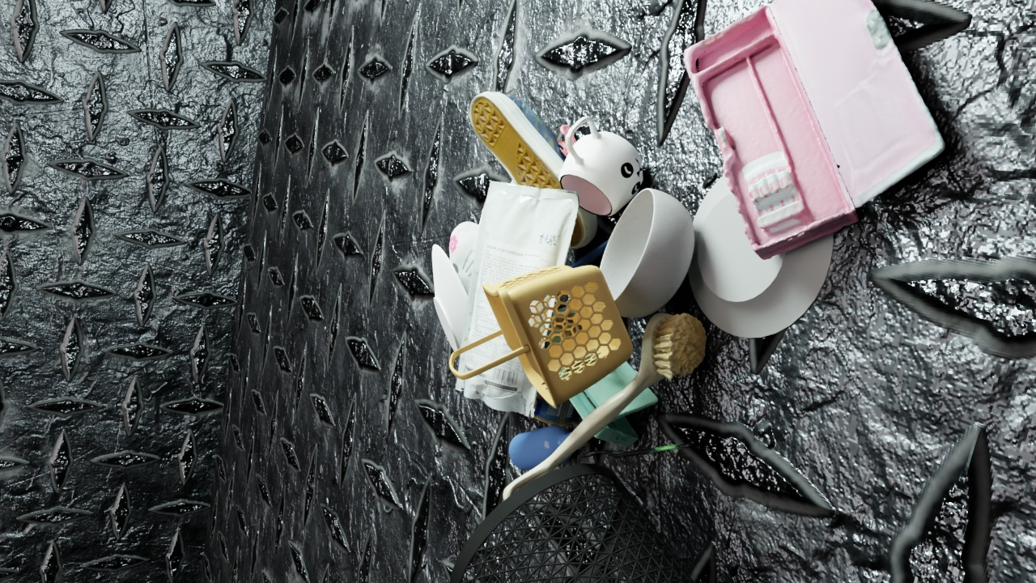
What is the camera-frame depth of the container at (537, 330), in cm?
75.8
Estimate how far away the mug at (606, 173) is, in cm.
83.7
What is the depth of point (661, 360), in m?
0.72
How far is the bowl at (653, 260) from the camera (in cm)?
77.3
